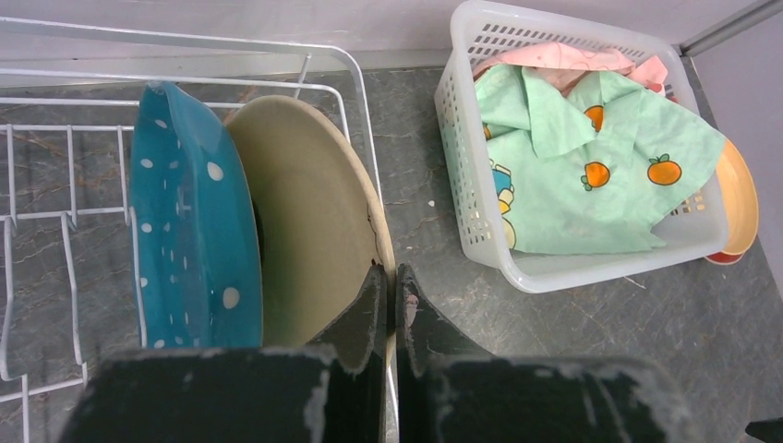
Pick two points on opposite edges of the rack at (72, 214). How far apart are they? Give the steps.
Real size ≈ 18.3 cm
Opposite edges: (71, 125), (71, 386)
Size in the image = 386 − 125 = 261 px
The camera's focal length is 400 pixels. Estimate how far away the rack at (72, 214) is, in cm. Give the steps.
Depth = focal length × real size ÷ size in the image = 400 × 18.3 ÷ 261 = 28.0 cm
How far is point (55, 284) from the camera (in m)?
0.274
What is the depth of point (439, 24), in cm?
42.2
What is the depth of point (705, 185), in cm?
47.0
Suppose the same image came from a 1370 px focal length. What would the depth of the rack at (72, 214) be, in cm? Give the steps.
Depth = focal length × real size ÷ size in the image = 1370 × 18.3 ÷ 261 = 96.1 cm
